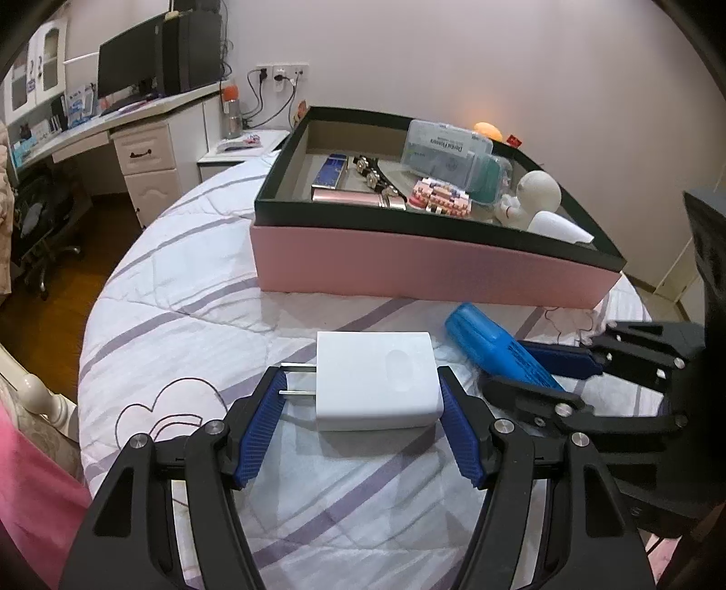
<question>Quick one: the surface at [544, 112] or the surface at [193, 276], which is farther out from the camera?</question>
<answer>surface at [544, 112]</answer>
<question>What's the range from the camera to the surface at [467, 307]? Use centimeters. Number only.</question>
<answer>14.6</answer>
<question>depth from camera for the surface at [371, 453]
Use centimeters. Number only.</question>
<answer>10.5</answer>
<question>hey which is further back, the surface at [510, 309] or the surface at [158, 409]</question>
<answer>surface at [510, 309]</answer>
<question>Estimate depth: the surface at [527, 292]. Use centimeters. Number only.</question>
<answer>16.8</answer>
